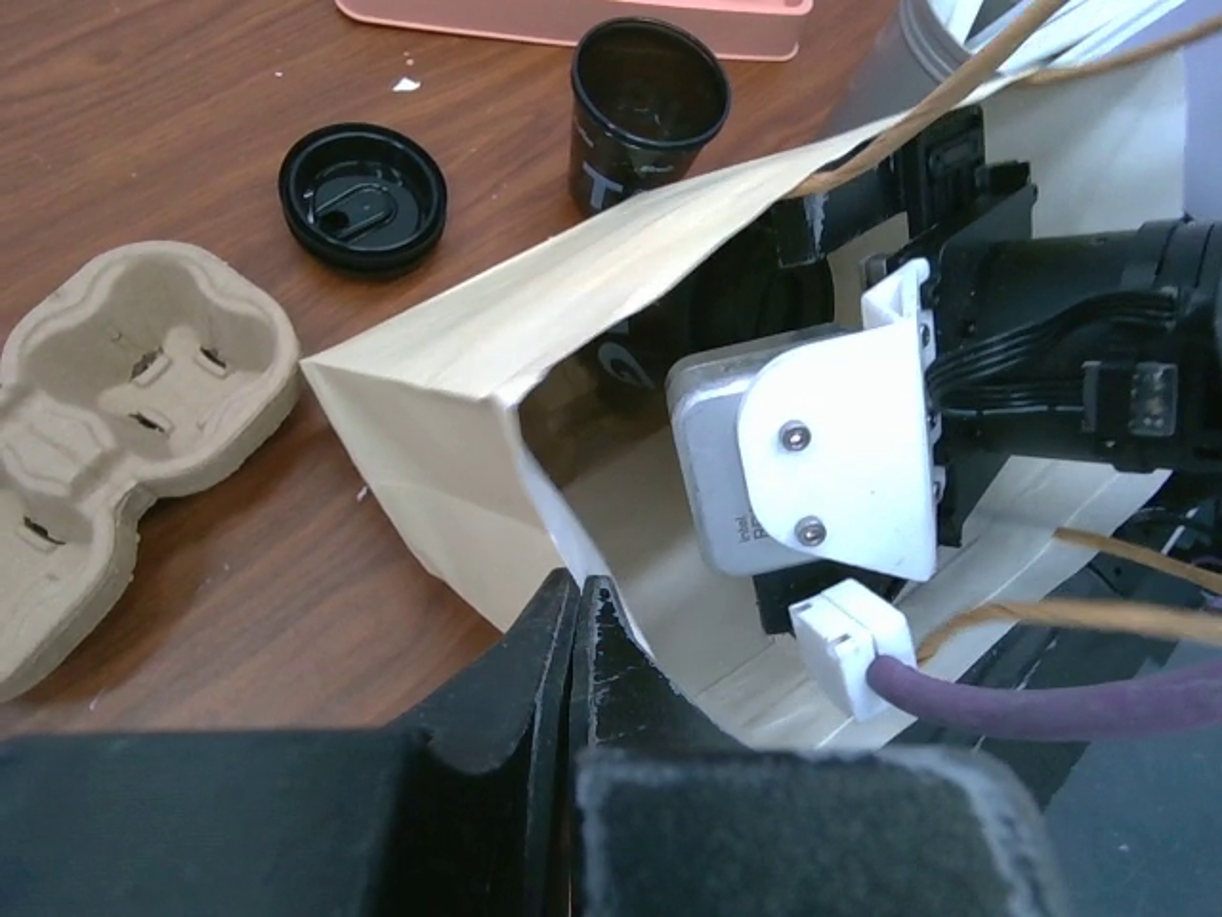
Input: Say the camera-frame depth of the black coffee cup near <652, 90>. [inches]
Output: Around 17.5 inches.
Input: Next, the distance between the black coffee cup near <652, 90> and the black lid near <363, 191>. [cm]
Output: Around 18.1 centimetres.
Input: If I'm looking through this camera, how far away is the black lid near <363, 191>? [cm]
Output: Around 42.8 centimetres.
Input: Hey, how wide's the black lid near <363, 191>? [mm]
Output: Around 87 millimetres.
